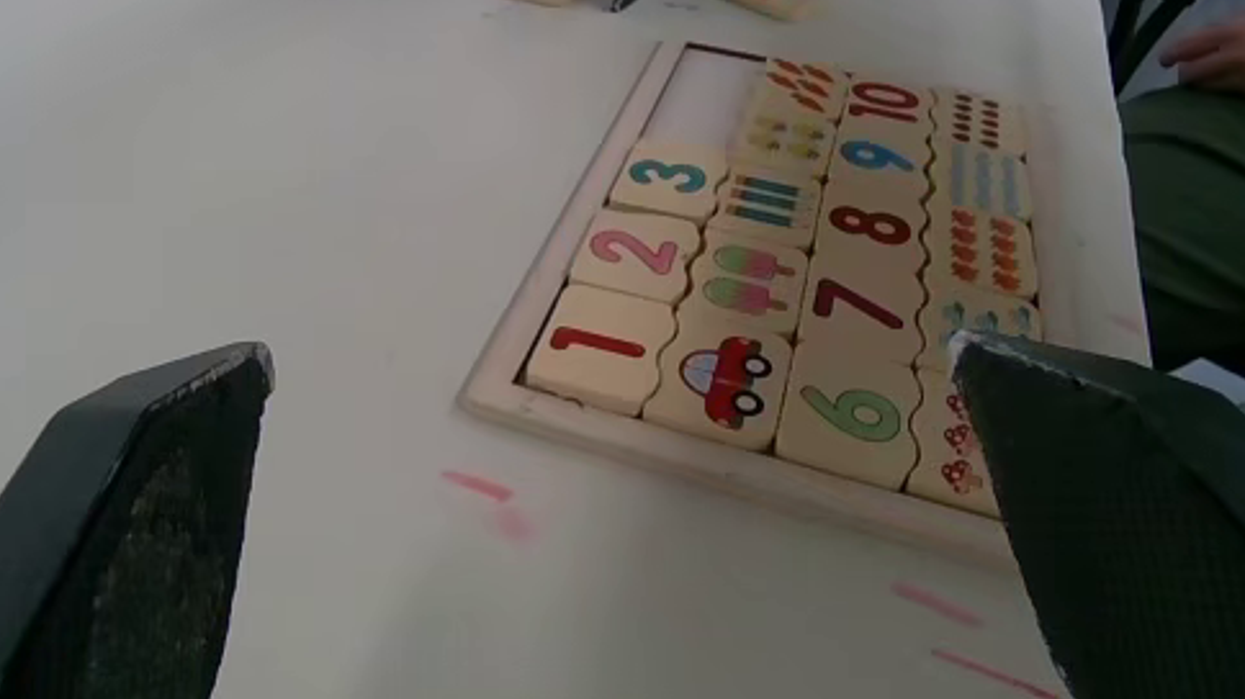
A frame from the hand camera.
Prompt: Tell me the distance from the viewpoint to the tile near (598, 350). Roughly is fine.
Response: 23 cm

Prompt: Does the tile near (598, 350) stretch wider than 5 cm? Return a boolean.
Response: False

